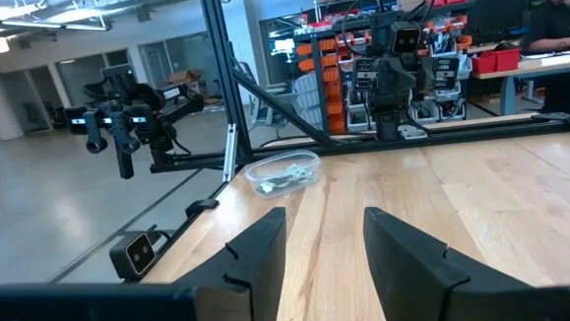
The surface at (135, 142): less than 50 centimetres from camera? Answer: no
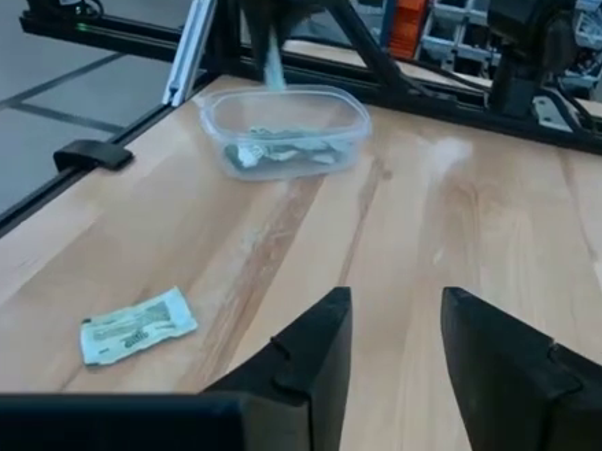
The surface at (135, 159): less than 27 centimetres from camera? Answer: no
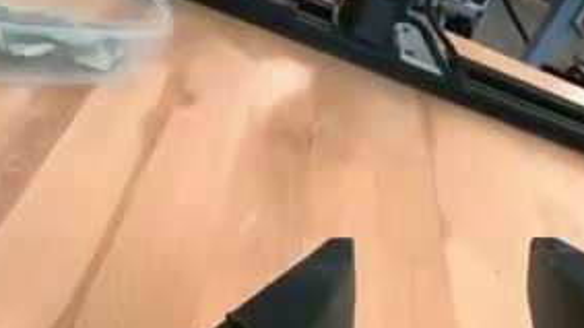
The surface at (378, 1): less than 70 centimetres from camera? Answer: yes
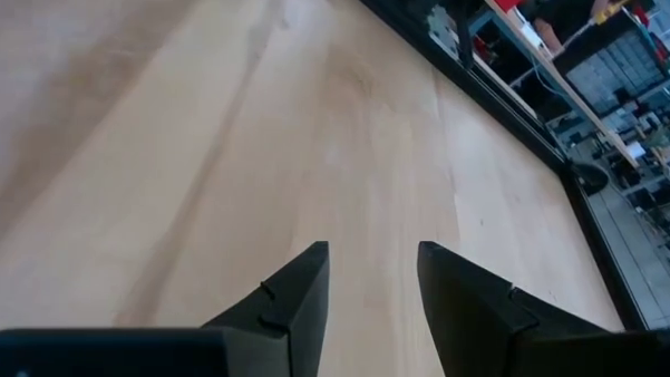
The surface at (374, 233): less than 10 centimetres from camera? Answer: no
